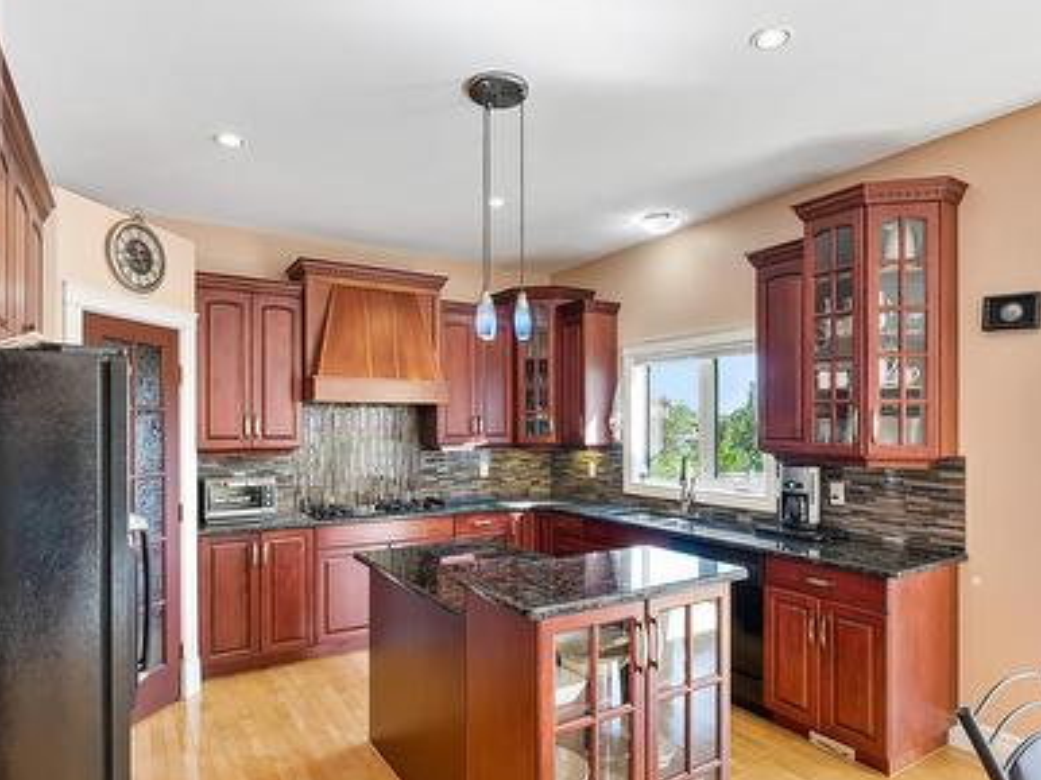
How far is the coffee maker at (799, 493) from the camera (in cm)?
361.1
